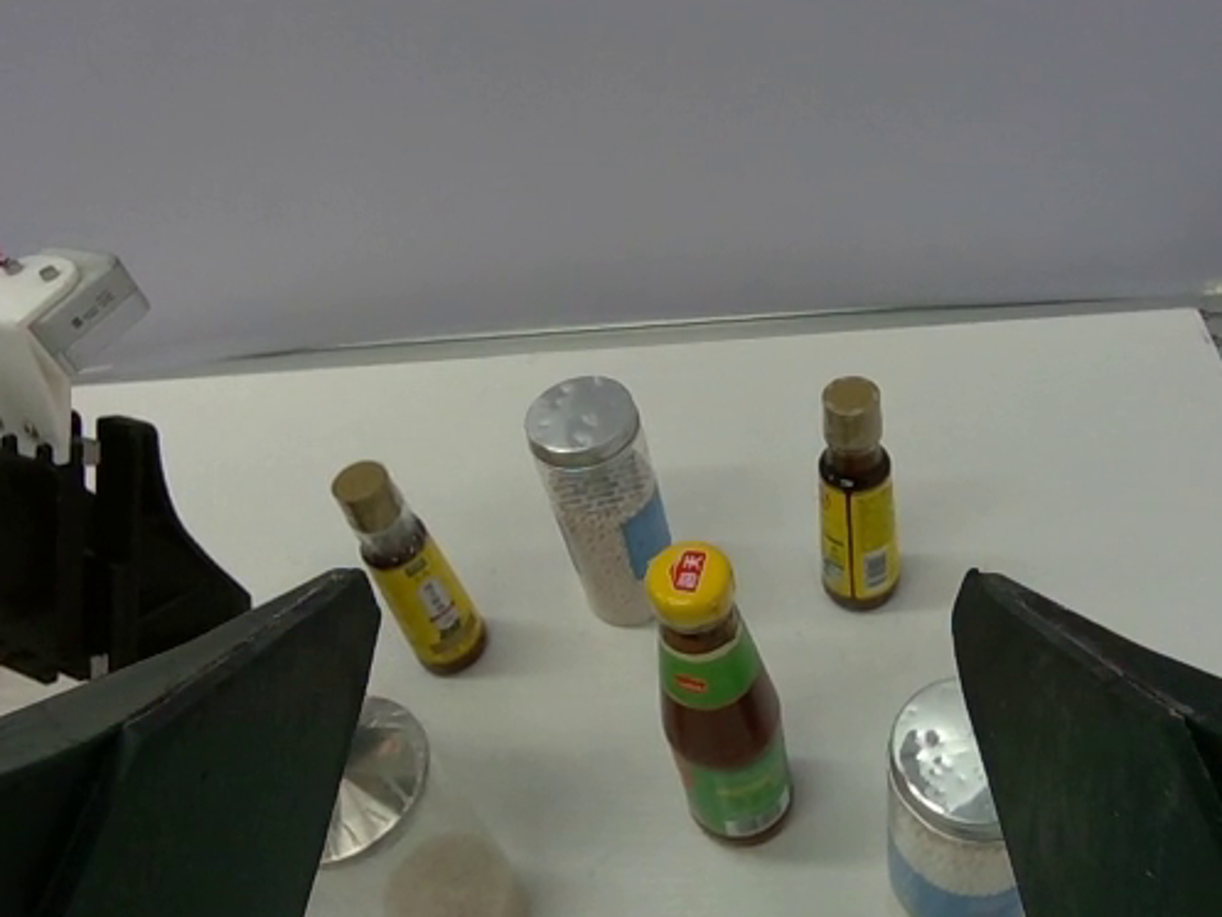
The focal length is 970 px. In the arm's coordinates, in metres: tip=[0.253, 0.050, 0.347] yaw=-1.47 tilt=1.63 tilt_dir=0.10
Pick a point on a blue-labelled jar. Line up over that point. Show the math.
Blue-labelled jar: at (955, 829)
Spot straight below the gripper: below the picture
Gap right in the picture ≈ 0.063 m
Gap up in the picture ≈ 0.051 m
Picture right, in the arm's axes = (cos(yaw), sin(yaw)) = (cos(-1.47), sin(-1.47)) = (0.101, -0.995)
Picture up, in the arm's axes = (-sin(yaw), cos(yaw)) = (0.995, 0.101)
Move = gap right · picture right + gap up · picture up = 0.063 · (0.101, -0.995) + 0.051 · (0.995, 0.101) = (0.057, -0.058) m
New position = tip + move = (0.253, 0.050) + (0.057, -0.058) = (0.310, -0.008) m
Distance to move = √(0.057² + (-0.058)²) = 0.081 m
Lined up before moving (within 0.02 m)? 0.081 ≥ 0.02, so no
